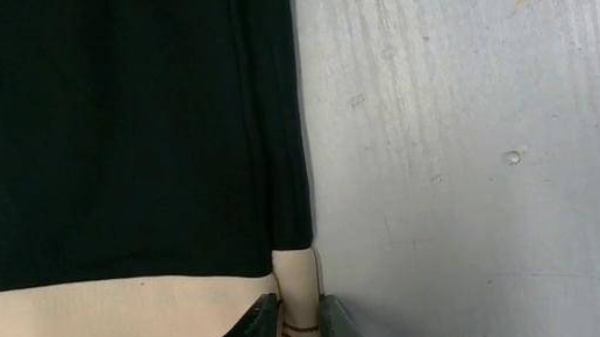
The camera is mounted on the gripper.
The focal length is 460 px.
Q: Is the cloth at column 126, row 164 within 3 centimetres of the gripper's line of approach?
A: nope
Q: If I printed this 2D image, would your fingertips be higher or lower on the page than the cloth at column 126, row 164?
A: lower
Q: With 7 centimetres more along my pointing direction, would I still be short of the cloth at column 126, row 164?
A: nope
